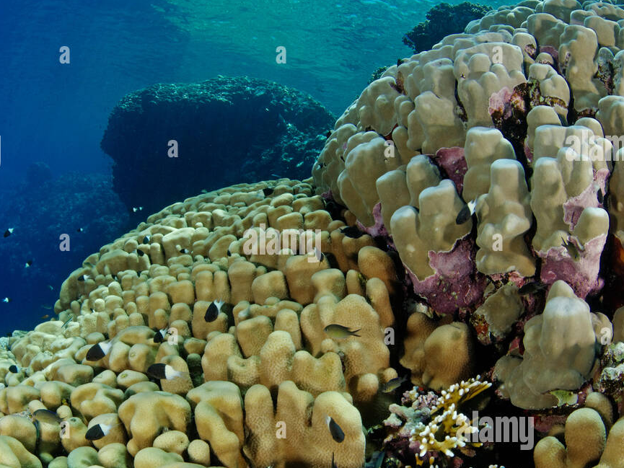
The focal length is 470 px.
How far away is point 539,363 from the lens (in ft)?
10.1

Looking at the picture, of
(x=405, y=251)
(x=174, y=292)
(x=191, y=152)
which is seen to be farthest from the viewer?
(x=191, y=152)

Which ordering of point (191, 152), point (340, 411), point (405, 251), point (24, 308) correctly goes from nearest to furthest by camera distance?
point (340, 411) → point (405, 251) → point (191, 152) → point (24, 308)

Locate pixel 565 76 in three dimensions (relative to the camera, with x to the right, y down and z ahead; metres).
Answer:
(2.09, -1.29, 4.21)

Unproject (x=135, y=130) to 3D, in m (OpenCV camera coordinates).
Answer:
(-6.63, -3.86, 17.86)

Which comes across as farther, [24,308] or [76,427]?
[24,308]

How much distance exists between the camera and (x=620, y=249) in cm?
342

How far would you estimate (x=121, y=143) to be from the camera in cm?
1793

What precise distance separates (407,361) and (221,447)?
5.16 feet

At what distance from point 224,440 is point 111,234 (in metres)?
19.8

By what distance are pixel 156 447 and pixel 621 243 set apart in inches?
133

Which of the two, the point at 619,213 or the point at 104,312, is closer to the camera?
the point at 619,213

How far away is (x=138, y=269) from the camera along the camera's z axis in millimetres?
5808

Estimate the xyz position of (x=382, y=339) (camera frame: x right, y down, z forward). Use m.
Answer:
(0.54, 0.82, 3.67)

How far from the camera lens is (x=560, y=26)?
4541 mm

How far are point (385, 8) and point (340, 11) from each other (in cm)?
314

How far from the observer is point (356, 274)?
4007 millimetres

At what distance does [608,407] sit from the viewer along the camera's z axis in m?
2.95

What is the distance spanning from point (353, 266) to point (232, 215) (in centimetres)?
225

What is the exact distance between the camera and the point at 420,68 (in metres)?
4.45

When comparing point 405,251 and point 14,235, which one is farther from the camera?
point 14,235

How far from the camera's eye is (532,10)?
18.1 feet

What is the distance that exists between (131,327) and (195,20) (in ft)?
128
